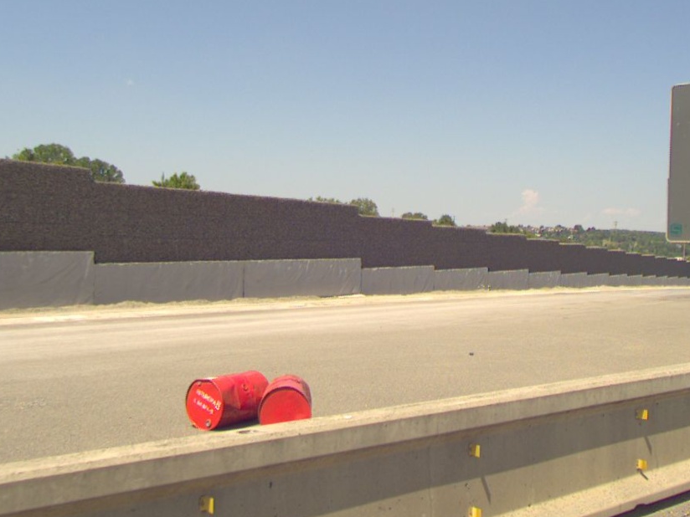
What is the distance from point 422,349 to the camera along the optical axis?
18307 millimetres

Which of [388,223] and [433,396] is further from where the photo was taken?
[388,223]

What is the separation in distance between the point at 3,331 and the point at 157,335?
370 cm

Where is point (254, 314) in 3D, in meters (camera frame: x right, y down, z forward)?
(-3.03, 1.81, 27.95)

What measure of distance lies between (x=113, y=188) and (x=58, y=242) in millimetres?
3215

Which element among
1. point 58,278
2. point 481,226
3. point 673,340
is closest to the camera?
point 673,340

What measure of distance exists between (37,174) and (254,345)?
1499 centimetres

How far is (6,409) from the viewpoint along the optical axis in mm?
10279

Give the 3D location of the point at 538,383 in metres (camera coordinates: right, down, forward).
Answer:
(3.21, 1.99, 13.72)

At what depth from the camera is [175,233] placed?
1397 inches

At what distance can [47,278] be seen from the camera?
2960 cm

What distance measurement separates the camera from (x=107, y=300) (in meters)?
31.9

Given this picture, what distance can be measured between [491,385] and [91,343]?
9.01m

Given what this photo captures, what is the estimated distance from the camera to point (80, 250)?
30814mm

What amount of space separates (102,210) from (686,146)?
2523 cm

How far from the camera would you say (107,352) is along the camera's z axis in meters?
16.4

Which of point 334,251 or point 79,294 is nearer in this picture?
point 79,294

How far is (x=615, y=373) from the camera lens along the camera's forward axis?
49.8 ft

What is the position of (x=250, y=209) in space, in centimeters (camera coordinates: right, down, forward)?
(-448, -224, 3984)

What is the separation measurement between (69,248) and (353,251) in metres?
20.5

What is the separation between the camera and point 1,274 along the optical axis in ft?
92.0

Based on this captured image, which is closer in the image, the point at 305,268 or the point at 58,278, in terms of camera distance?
the point at 58,278

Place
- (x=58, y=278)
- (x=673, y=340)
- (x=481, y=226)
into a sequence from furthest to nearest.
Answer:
(x=481, y=226), (x=58, y=278), (x=673, y=340)
